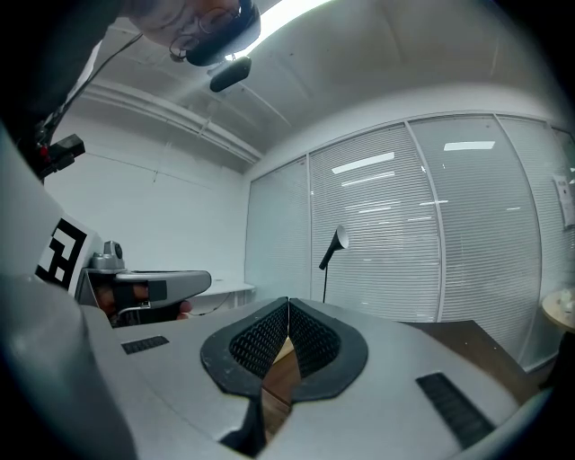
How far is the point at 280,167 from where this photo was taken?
1.68 m

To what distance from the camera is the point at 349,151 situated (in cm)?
112.5

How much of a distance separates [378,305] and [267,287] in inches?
46.93

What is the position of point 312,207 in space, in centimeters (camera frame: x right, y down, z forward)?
(24.2, -24.1, 132.3)

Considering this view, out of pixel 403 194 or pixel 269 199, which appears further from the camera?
pixel 269 199

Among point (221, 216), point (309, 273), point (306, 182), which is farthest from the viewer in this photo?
point (221, 216)

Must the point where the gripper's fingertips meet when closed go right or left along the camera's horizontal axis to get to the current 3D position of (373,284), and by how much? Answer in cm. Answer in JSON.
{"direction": "right", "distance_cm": 65.0}

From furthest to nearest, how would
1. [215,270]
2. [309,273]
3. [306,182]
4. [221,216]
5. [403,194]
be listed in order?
1. [221,216]
2. [215,270]
3. [306,182]
4. [309,273]
5. [403,194]

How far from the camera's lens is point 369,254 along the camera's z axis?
3.079 ft

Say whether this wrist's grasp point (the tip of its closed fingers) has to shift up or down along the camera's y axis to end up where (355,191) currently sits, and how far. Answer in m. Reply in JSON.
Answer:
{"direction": "up", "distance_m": 0.400}

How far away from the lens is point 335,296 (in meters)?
1.05

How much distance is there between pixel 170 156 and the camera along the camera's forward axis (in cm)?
134.3

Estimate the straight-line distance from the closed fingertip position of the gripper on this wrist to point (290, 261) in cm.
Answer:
132.4

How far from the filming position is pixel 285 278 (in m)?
1.42

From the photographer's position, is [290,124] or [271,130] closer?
[290,124]

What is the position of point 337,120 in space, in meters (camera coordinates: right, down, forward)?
(0.554, -1.251, 1.217)

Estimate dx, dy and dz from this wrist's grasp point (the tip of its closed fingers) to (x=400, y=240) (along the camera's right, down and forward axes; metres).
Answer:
(0.813, 0.005, 0.702)

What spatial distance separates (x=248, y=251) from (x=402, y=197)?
1.84 m

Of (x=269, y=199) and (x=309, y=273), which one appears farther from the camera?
(x=269, y=199)

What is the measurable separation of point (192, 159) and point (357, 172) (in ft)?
6.94

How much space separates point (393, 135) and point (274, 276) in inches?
73.75

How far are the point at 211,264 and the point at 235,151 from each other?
163.5 centimetres

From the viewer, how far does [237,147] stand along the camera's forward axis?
1.73 m

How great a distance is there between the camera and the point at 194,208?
1550 millimetres

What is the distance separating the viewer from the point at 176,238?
4.427 feet

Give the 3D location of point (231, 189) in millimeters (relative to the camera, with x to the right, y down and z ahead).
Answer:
(-885, -675, 1977)

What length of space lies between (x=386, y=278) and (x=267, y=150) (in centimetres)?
221.7
